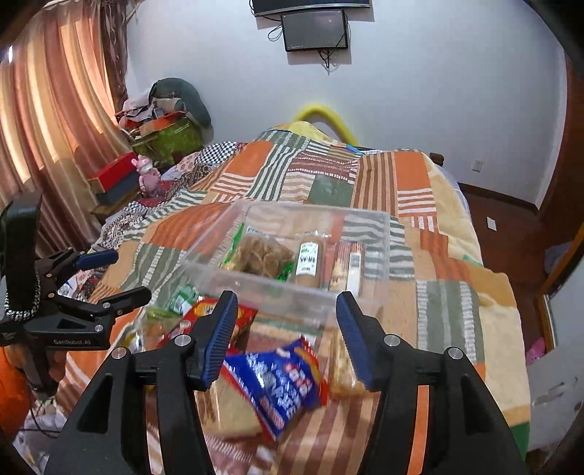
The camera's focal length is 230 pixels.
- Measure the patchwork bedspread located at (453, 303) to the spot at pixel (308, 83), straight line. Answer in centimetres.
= 152.7
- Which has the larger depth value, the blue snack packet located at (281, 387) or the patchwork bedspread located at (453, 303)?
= patchwork bedspread
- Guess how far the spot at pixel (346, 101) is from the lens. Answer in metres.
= 1.260
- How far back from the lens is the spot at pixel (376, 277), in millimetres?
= 302
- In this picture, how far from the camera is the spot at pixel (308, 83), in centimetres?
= 123.5
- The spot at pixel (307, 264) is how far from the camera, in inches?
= 11.7
